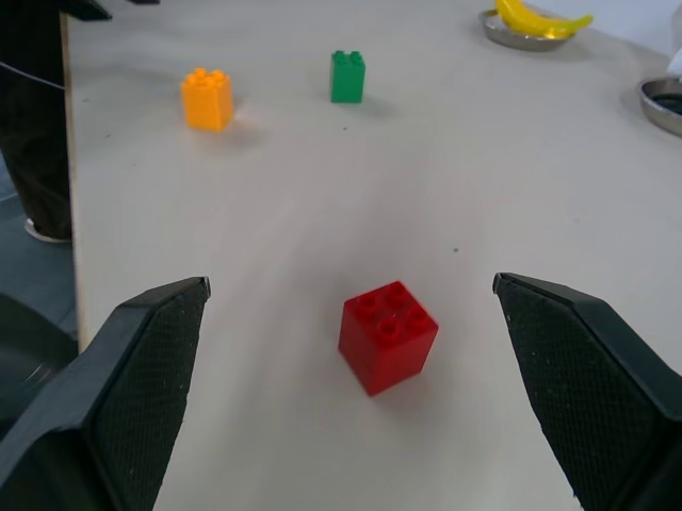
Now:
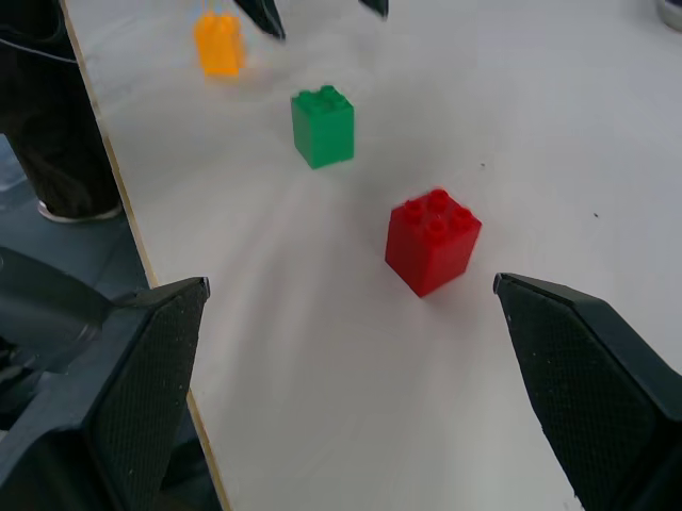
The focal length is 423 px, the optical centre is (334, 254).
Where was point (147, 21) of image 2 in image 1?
[144, 67]
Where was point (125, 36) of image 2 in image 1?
[119, 80]
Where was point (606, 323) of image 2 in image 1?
on the gripper
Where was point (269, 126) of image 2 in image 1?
[244, 187]
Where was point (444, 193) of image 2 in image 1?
[402, 287]
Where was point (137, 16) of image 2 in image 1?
[136, 60]
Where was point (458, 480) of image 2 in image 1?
out of view
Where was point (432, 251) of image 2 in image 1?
[381, 355]
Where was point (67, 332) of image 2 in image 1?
[18, 372]
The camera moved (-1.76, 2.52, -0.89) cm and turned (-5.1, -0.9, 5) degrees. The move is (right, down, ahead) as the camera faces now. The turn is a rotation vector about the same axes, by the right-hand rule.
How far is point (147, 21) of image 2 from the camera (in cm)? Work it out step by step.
In image 1: (144, 67)
Lens distortion: small
With the camera's turn undone = (144, 67) rotated by (5.1, 0.9, -5) degrees = (126, 40)
Shift in x = 126 − 147 = -21 px
Pixels from centre = 126 − 334 = -208 px
Depth = (focal length × move right − pixels from centre × move ahead) ÷ shift = (423 × (-1.76) − (-208) × (-0.89)) ÷ (-21) = (-744.48 − 185.12) ÷ (-21) = -929.6 ÷ (-21) = 44.3 cm
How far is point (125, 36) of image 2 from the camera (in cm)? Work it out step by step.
In image 1: (119, 80)
Lens distortion: small
With the camera's turn undone = (119, 80) rotated by (5.1, 0.9, -5) degrees = (103, 56)
Shift in x = 103 − 125 = -22 px
Pixels from centre = 103 − 334 = -231 px
Depth = (focal length × move right − pixels from centre × move ahead) ÷ shift = (423 × (-1.76) − (-231) × (-0.89)) ÷ (-22) = (-744.48 − 205.59) ÷ (-22) = -950.07 ÷ (-22) = 43.2 cm
